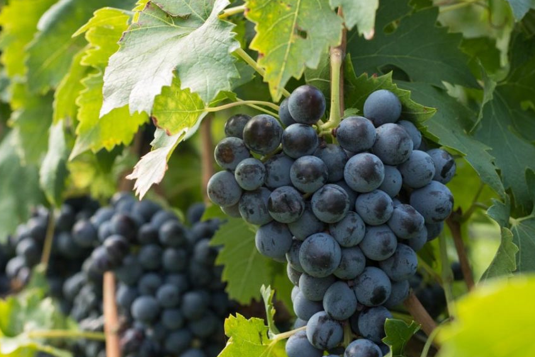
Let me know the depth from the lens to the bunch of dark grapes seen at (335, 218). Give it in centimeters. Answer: 52.1 centimeters
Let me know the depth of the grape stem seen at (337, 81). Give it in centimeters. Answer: 54.2 centimeters
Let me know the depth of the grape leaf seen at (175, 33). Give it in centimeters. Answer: 55.2 centimeters
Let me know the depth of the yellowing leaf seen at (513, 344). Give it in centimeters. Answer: 38.9 centimeters
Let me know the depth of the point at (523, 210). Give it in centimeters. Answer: 59.6 centimeters
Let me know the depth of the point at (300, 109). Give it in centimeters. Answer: 52.5 centimeters
